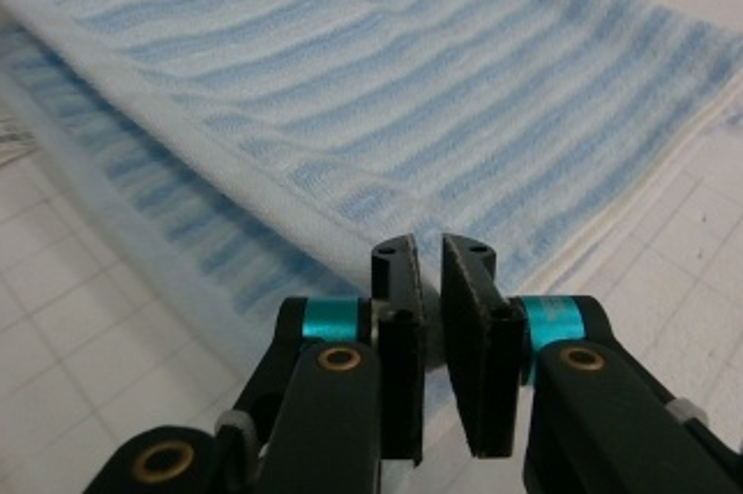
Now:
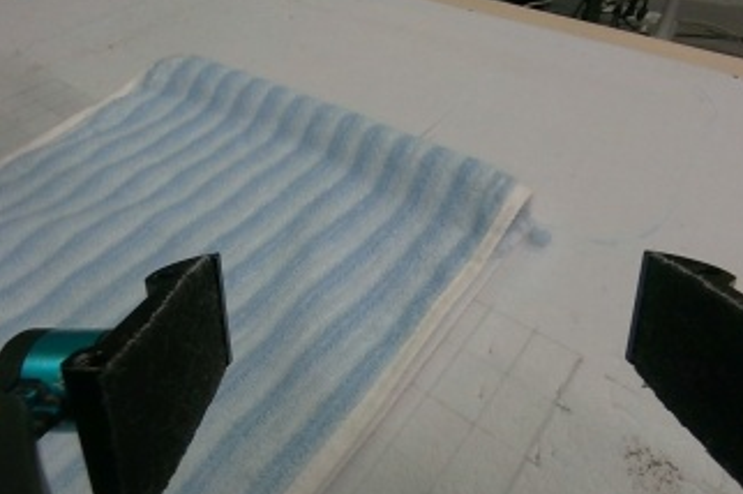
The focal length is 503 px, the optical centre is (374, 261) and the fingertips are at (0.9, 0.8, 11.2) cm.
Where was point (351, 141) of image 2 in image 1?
out of view
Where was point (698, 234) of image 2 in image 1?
out of view
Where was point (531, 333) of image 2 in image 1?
out of view
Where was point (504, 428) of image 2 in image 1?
[728, 288]
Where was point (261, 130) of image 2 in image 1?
out of view
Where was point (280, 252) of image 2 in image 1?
[511, 75]
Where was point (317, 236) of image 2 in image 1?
[547, 67]
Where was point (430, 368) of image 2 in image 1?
[647, 223]
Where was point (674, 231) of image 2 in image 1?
out of view
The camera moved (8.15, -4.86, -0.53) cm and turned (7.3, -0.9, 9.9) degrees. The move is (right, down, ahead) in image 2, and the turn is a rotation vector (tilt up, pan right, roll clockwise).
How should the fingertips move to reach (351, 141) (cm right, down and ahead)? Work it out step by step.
In image 1: out of view, so can't triangulate
Estimated depth ≈ 27.7 cm
Right of the camera = (x − centre x) × depth ÷ focal length = (351 − 374) × 27.7 ÷ 503 = -1.3 cm
Down from the camera = (y − centre y) × depth ÷ focal length = (141 − 261) × 27.7 ÷ 503 = -6.6 cm
From the fingertips = (right, down, depth) − fingertips = (-1.3, -6.6, 27.7) − (0.9, 0.8, 11.2) = (-2.2, -7.4, 16.5) cm
Is that point where the fingertips would close? no
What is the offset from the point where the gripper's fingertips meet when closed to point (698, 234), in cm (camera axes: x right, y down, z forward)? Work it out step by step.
In image 1: out of view, so can't triangulate
Estimated depth ≈ 23.1 cm
Right of the camera = (x − centre x) × depth ÷ focal length = (698 − 374) × 23.1 ÷ 503 = 14.9 cm
Down from the camera = (y − centre y) × depth ÷ focal length = (234 − 261) × 23.1 ÷ 503 = -1.2 cm
From the fingertips = (right, down, depth) − fingertips = (14.9, -1.2, 23.1) − (0.9, 0.8, 11.2) = (14.0, -2.0, 11.9) cm
Is that point where the fingertips would close? no
